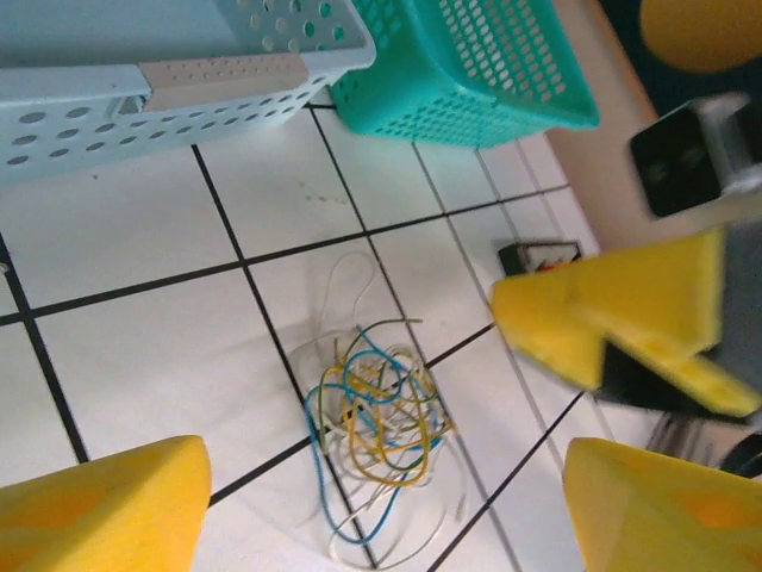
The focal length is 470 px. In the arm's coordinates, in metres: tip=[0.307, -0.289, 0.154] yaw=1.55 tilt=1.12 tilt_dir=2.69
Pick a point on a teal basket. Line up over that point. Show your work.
Teal basket: pixel (441, 80)
Spot straight below the gripper: (152, 501)
Gap right in the image ≈ 0.072 m
Gap up in the image ≈ 0.208 m
Image right, in the arm's axes = (cos(yaw), sin(yaw)) = (cos(1.55), sin(1.55)) = (0.021, 1.000)
Image up, in the arm's axes = (-sin(yaw), cos(yaw)) = (-1.000, 0.021)
Move = gap right · image right + gap up · image up = 0.072 · (0.021, 1.000) + 0.208 · (-1.000, 0.021) = (-0.206, 0.076) m
New position = tip + move = (0.307, -0.289) + (-0.206, 0.076) = (0.101, -0.213) m
Distance to move = √((-0.206)² + 0.076²) = 0.220 m
Lined up before moving (within 0.02 m)? 0.220 ≥ 0.02, so no
